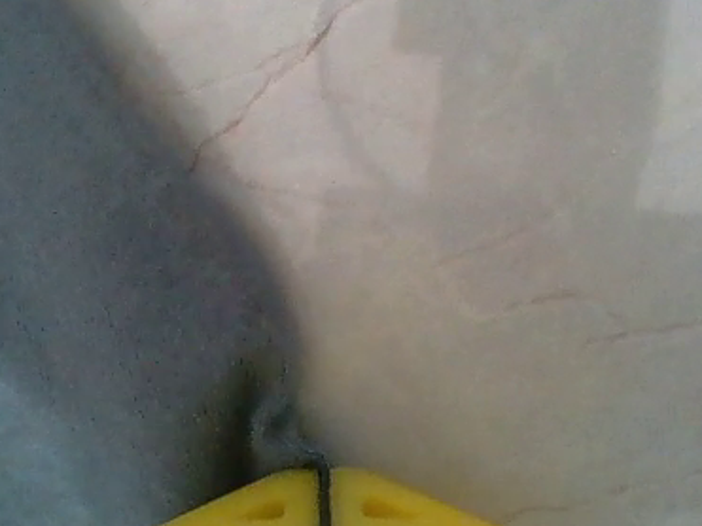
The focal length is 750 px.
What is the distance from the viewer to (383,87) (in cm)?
7.9

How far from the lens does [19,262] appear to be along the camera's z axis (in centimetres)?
9.2

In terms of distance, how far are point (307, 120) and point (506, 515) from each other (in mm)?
53

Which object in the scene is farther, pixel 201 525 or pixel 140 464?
pixel 140 464

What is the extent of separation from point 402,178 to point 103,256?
3.8 cm

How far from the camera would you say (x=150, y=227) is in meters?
0.089

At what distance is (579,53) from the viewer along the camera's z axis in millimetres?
74

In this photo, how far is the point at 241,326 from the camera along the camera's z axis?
0.090m

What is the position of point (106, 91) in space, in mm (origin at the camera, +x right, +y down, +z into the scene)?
(-29, -20, 85)

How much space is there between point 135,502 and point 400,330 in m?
0.043

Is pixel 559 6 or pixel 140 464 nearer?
pixel 559 6

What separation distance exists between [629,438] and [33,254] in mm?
74

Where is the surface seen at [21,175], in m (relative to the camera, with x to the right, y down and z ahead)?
(-0.040, -0.011, 0.089)

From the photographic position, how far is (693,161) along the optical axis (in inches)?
2.97

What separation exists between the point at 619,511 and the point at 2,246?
0.267ft

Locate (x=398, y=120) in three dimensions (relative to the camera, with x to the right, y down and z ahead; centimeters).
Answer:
(0.5, -1.5, 8.0)

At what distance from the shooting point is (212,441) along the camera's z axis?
0.094 metres

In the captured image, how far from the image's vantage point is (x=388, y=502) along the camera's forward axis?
0.082 m

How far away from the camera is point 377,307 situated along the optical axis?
87 mm

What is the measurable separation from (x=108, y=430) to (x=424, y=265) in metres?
0.047
